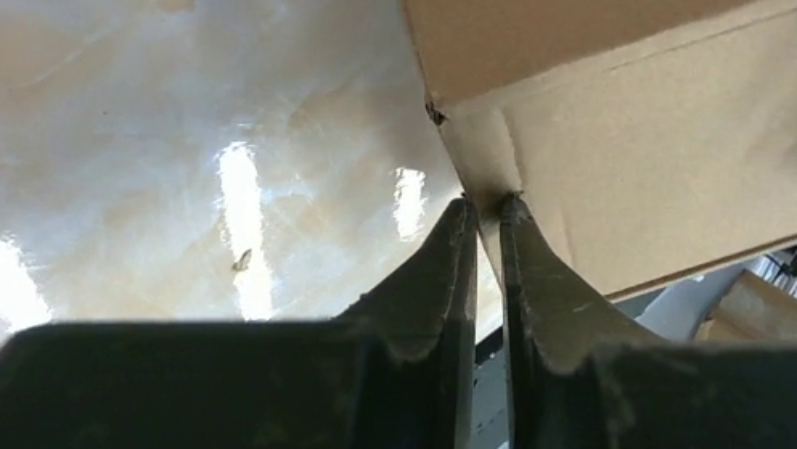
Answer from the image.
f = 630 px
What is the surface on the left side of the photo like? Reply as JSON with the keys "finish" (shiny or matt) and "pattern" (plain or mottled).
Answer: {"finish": "shiny", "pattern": "mottled"}
Whether the matt brown cardboard express box near 662,53 is to the gripper's right. Write 1 for yes and 0 for no.
Answer: 1
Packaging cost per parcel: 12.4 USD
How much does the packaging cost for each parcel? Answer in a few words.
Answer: 12.4 USD
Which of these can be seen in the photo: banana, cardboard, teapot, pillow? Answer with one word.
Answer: Cardboard
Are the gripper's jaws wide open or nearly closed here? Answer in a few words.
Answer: Nearly closed
